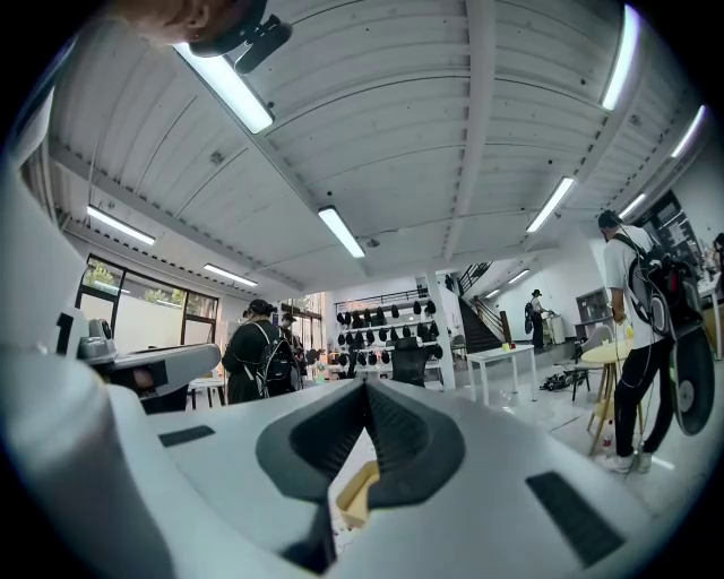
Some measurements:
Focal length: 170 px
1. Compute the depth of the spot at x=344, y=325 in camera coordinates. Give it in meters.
The camera is 3.711 m from the spot at x=344, y=325.
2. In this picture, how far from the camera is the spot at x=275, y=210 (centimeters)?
Around 211.0 cm.
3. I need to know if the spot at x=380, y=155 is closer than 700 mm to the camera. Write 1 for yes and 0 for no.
0
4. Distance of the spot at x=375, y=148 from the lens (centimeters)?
It's roughly 145.3 cm from the lens.
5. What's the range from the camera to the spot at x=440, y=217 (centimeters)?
About 256.1 cm from the camera.
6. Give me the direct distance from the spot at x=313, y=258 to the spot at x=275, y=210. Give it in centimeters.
Close to 145.9 cm.
